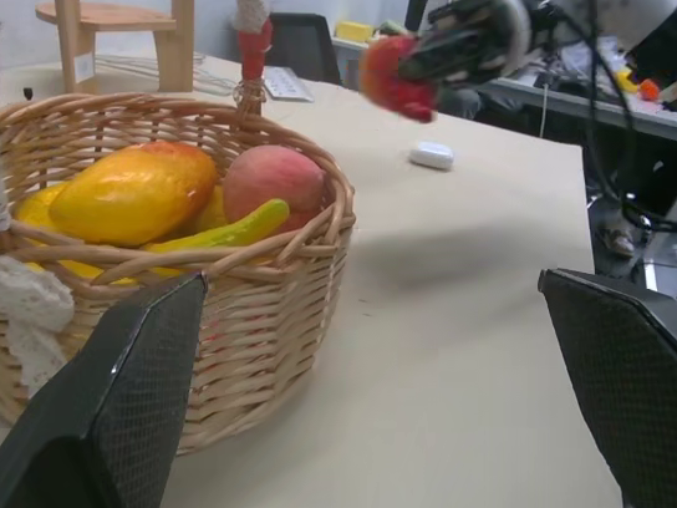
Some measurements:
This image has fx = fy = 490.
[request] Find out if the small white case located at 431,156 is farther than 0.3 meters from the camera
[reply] Yes.
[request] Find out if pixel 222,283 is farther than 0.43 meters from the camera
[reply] No.
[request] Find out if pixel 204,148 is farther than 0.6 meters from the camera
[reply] No.
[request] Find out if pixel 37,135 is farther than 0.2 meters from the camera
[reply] Yes.
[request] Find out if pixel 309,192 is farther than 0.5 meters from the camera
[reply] No.
